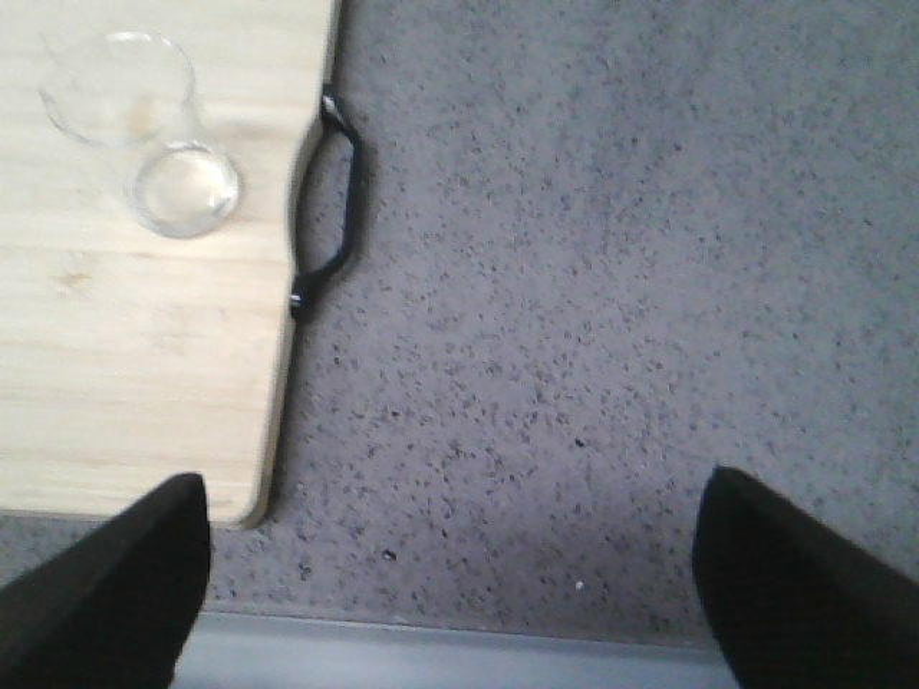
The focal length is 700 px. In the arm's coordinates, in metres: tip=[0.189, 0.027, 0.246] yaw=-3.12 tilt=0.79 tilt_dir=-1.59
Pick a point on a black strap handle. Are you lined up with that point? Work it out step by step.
Black strap handle: pixel (308, 286)
Going straight down, the gripper lands at: (451, 590)
Error right in the image ~ -0.055 m
Error up in the image ~ 0.114 m
Image right, in the arm's axes = (cos(yaw), sin(yaw)) = (cos(-3.12), sin(-3.12)) = (-1.000, -0.022)
Image up, in the arm's axes = (-sin(yaw), cos(yaw)) = (0.022, -1.000)
Move = error right * image right + error up * image up = -0.055 * (-1.000, -0.022) + 0.114 * (0.022, -1.000) = (0.058, -0.113) m
Goal = tip + move = (0.189, 0.027) + (0.058, -0.113) = (0.247, -0.086) m
Distance to move = sqrt(0.058**2 + (-0.113)**2) = 0.127 m
Lined up (within 0.02 m)? 0.127 >= 0.02, so no
